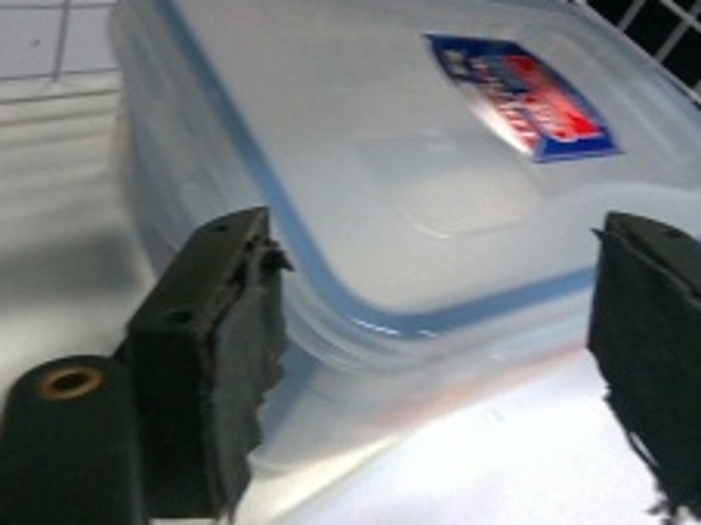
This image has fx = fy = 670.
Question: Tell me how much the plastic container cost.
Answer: I can't tell the container's price from the photo.

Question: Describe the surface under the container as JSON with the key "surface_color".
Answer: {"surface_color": "white"}

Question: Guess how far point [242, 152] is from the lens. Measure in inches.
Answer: About 4.6in

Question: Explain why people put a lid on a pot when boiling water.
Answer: A lid traps heat and steam, so the water boils faster.

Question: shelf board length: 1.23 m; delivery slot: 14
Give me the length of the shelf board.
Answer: 1.23 m

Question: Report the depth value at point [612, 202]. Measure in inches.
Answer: About 6.8in

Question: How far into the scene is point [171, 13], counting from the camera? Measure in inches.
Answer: About 5.6in

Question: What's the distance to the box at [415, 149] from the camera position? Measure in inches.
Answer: About 5.8in

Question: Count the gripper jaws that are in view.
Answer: Two jaws

